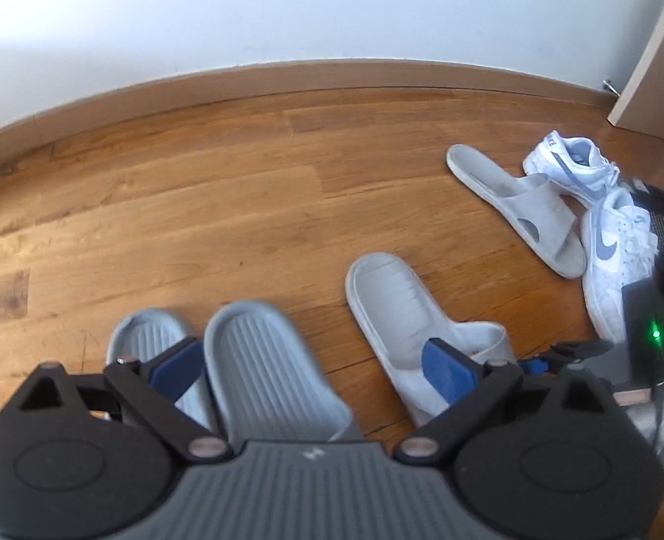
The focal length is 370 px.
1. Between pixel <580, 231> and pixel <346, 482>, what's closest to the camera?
pixel <346, 482>
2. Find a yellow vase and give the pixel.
no yellow vase visible
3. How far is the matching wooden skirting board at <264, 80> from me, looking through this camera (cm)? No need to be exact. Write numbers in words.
forty-seven centimetres
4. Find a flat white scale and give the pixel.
not in frame
